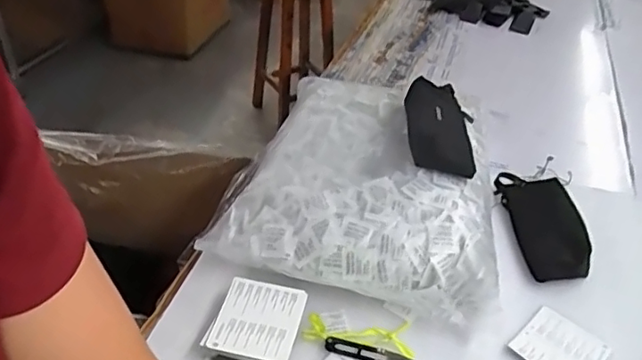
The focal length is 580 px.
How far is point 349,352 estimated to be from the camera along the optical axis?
2.180 feet

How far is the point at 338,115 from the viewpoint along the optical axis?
0.89m

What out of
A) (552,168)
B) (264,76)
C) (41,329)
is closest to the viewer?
(41,329)

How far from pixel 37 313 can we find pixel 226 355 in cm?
37.0

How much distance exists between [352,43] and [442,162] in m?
0.70

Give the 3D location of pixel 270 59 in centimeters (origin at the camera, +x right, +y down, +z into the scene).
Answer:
(-20.6, -49.3, 237.3)

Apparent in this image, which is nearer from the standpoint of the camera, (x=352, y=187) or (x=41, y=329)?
(x=41, y=329)

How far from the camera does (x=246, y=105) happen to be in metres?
2.81

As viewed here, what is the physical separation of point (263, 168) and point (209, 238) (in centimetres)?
13.8

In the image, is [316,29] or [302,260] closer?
[302,260]

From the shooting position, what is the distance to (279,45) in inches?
90.45

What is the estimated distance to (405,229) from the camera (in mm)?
720

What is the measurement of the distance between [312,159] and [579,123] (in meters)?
0.78

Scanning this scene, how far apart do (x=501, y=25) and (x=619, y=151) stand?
54.6 cm

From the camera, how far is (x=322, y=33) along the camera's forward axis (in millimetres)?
2556

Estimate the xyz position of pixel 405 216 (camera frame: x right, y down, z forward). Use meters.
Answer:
(0.105, 0.045, 0.727)

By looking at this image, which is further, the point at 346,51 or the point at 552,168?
the point at 346,51

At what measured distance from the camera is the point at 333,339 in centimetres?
67.4

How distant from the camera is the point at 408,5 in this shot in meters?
1.62

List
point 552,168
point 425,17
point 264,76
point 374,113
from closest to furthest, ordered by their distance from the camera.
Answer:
point 374,113
point 552,168
point 425,17
point 264,76

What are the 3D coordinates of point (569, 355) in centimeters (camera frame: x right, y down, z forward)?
(29.2, 20.7, 68.3)

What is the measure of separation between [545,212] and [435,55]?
2.007 ft

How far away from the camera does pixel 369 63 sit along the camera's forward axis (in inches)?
51.90
